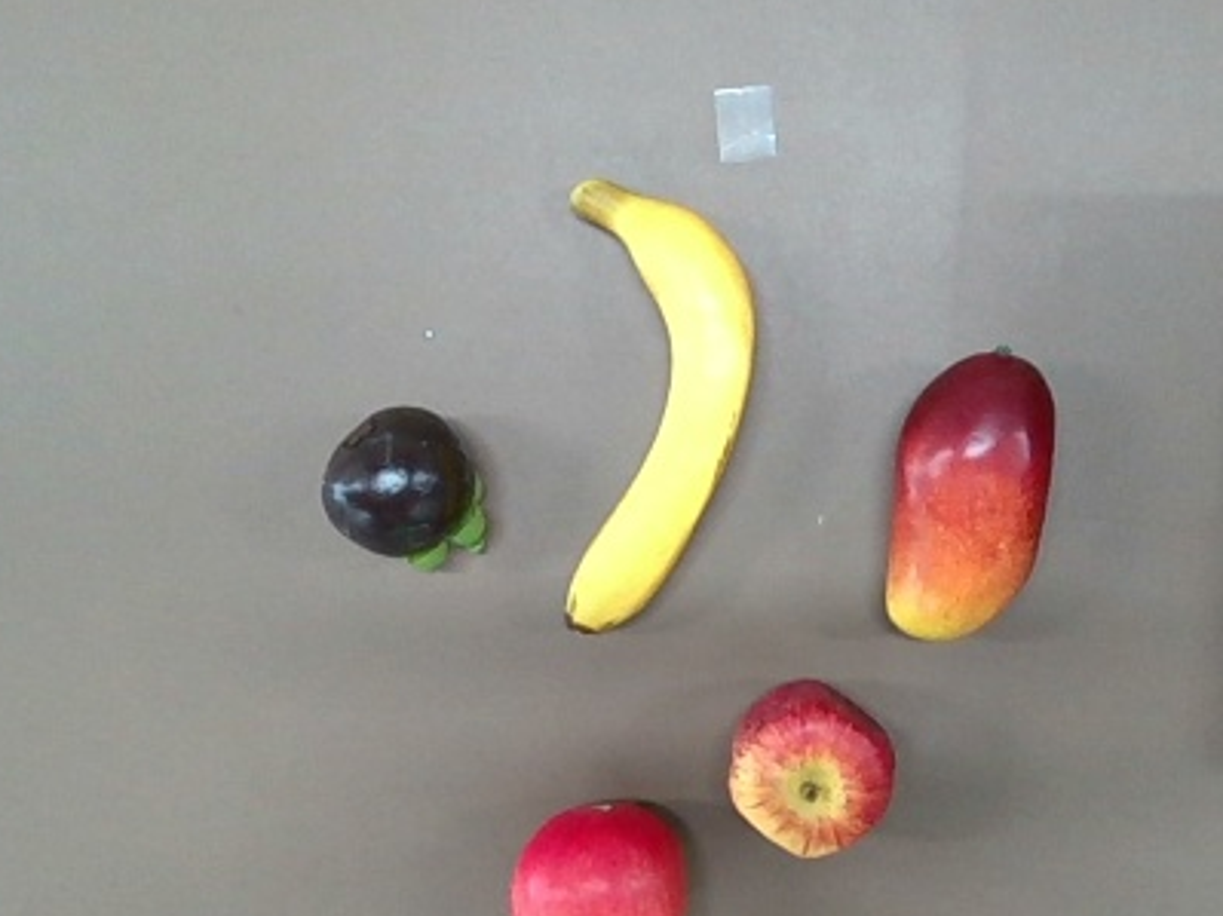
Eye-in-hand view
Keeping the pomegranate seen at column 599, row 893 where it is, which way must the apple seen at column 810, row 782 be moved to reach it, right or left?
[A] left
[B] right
A
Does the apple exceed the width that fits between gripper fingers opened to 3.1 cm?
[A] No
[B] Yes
B
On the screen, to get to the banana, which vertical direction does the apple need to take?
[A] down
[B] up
B
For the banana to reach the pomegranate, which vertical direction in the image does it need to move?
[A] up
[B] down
B
